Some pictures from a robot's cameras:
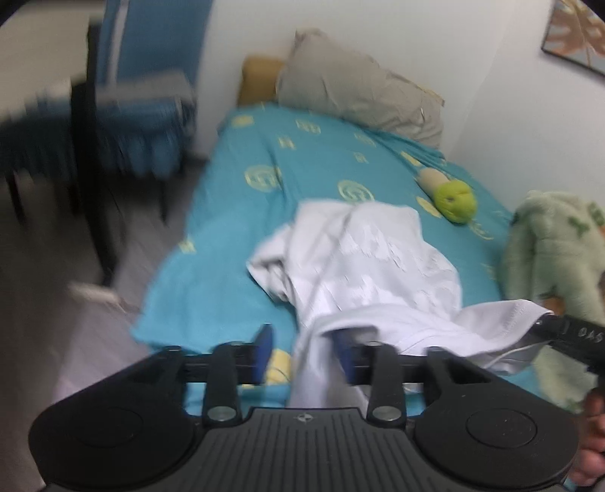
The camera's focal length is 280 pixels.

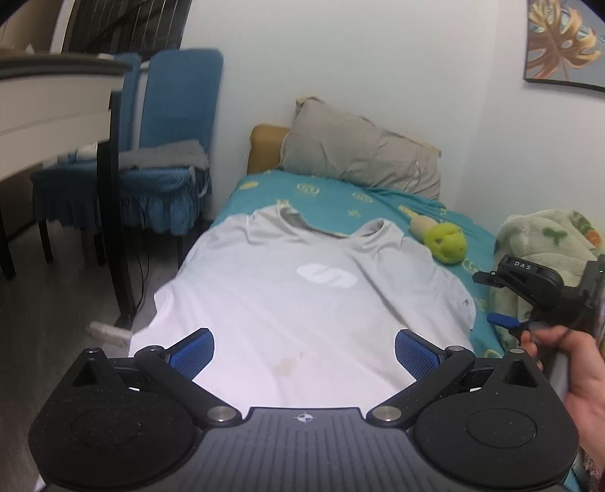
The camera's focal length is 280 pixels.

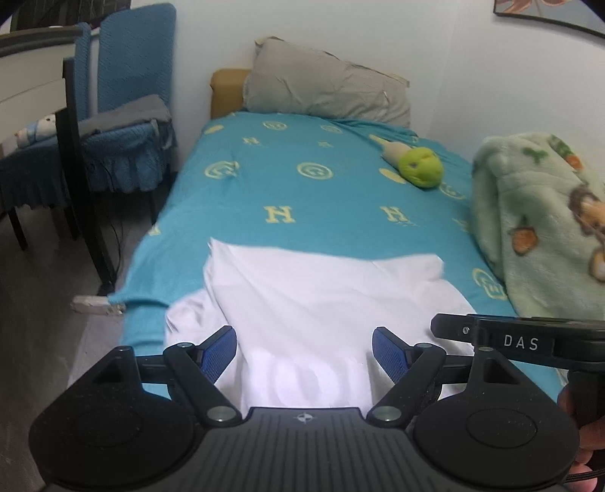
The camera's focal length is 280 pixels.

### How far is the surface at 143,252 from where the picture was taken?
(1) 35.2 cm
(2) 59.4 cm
1

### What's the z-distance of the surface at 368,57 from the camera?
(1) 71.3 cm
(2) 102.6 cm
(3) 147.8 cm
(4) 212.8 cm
2

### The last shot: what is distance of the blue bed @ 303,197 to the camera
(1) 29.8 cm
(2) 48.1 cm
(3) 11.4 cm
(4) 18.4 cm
2

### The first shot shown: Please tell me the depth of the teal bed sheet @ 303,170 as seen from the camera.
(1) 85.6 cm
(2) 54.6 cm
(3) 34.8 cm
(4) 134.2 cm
2

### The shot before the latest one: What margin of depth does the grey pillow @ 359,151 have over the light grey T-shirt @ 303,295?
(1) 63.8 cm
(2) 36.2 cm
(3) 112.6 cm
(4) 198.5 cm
1

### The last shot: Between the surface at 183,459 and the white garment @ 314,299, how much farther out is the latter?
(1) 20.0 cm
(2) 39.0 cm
1

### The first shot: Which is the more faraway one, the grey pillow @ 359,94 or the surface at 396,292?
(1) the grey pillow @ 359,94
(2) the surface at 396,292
1

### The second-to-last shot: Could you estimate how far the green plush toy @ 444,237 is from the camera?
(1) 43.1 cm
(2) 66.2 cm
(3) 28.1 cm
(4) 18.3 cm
2

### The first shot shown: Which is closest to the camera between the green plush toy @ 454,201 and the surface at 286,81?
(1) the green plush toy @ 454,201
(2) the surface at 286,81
1

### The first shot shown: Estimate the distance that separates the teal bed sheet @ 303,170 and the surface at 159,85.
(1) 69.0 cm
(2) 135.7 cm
1

